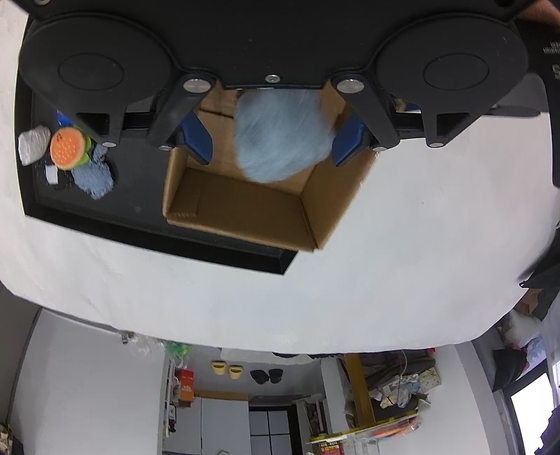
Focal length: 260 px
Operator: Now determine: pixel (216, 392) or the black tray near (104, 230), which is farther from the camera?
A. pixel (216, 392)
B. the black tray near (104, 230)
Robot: A. pixel (216, 392)
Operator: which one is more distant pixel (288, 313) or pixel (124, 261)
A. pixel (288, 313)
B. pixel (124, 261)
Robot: A. pixel (288, 313)
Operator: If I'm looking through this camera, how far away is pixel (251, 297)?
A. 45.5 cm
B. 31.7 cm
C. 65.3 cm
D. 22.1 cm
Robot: A. 45.5 cm
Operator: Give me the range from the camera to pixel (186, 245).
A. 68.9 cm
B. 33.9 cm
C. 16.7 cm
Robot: B. 33.9 cm
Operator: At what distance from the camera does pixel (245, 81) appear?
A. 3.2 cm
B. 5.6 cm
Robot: B. 5.6 cm
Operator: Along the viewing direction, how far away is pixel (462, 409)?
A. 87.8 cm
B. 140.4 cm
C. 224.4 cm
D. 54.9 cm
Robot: A. 87.8 cm
